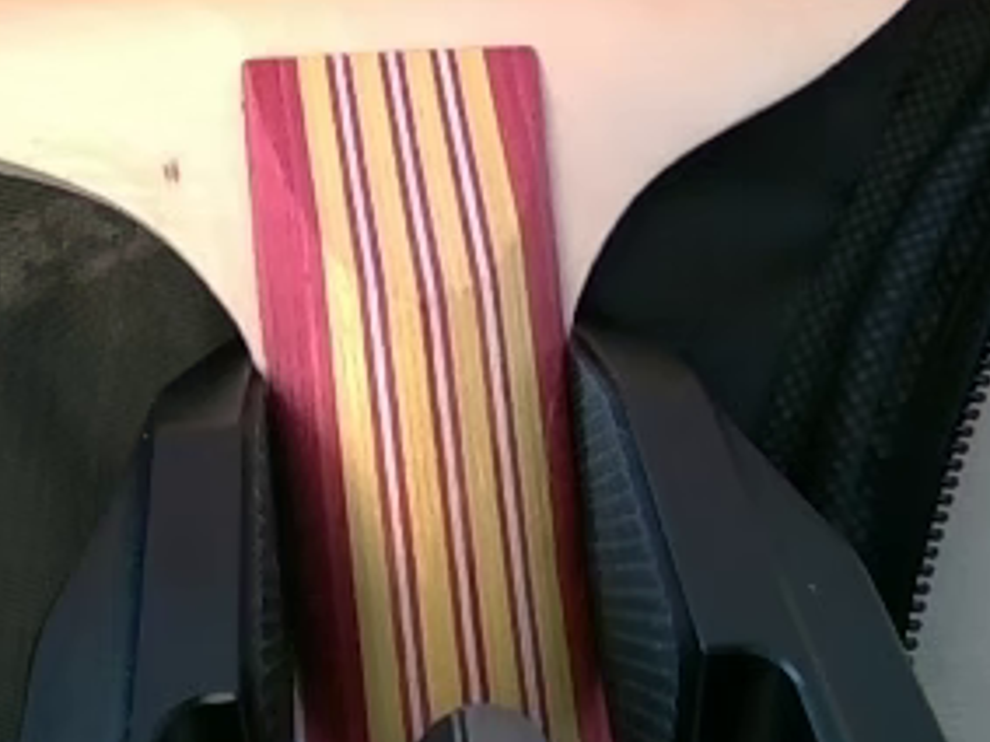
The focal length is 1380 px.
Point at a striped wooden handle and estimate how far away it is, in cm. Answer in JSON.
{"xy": [404, 295], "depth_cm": 11.1}
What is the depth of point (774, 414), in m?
0.127
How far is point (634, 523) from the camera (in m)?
0.097
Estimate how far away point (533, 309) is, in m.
0.113
